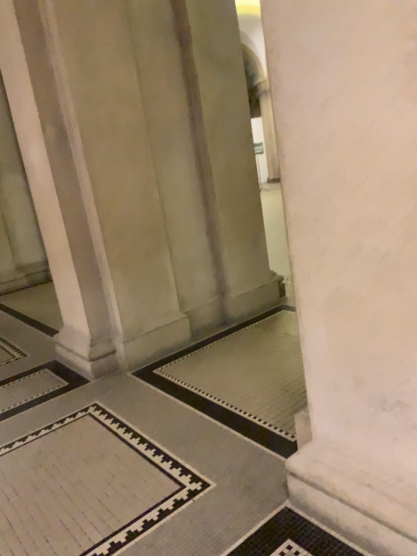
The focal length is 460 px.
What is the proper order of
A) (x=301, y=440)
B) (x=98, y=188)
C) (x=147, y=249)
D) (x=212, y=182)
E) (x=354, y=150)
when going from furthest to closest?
(x=212, y=182)
(x=147, y=249)
(x=98, y=188)
(x=301, y=440)
(x=354, y=150)

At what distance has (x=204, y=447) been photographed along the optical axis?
7.81ft

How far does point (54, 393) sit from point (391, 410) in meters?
2.49

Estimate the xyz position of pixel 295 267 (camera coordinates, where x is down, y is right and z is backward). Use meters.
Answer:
(-0.02, 0.32, -1.69)

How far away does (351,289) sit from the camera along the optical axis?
4.92 ft

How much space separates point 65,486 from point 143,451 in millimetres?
407

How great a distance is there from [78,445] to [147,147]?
6.96ft

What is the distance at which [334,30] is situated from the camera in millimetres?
1305

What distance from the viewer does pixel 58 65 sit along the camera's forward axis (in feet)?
10.0

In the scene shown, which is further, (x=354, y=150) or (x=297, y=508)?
(x=297, y=508)

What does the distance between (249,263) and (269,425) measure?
6.56 ft

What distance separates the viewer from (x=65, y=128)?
3.15 metres

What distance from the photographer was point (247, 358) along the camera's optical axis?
335 cm

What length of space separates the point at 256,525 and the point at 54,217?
2511 mm

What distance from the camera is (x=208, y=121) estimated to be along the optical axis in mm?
3811

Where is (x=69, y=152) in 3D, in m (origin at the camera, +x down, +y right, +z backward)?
(-0.83, -0.95, -3.19)

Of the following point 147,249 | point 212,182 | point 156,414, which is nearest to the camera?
point 156,414

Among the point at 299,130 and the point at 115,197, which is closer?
the point at 299,130

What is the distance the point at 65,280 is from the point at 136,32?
1.93 meters

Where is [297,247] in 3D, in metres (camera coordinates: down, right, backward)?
(-0.09, 0.32, -1.63)

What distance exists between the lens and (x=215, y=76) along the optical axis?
3.79m

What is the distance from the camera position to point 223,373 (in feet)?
10.4

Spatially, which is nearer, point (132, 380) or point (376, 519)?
point (376, 519)
